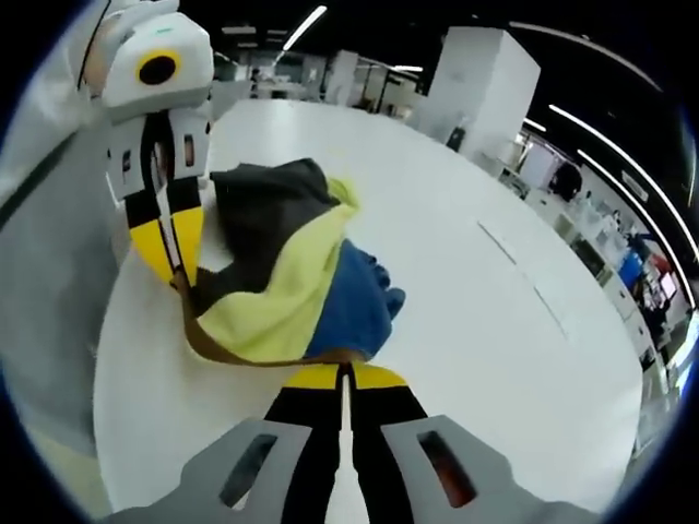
Query: Depth estimate for the spot at pixel x=458, y=308, please. Report lengths in centimeters. A rough figure will do. Answer in a sentence.
Result: The depth is 23cm.
Query: Depth estimate for the spot at pixel x=531, y=171, please. Report lengths in centimeters. A rough figure will do. Answer in a sentence.
Result: The depth is 164cm.
Query: Depth estimate for the spot at pixel x=210, y=432, please. Report lengths in centimeters. A rough figure will do. Answer in a sentence.
Result: The depth is 10cm.
Query: Depth estimate for the spot at pixel x=232, y=154, please. Report lengths in centimeters. A rough figure will do. Answer in a sentence.
Result: The depth is 41cm.
Query: Depth estimate for the spot at pixel x=286, y=389, please. Report lengths in centimeters. A rough figure will do. Answer in a sentence.
Result: The depth is 8cm.
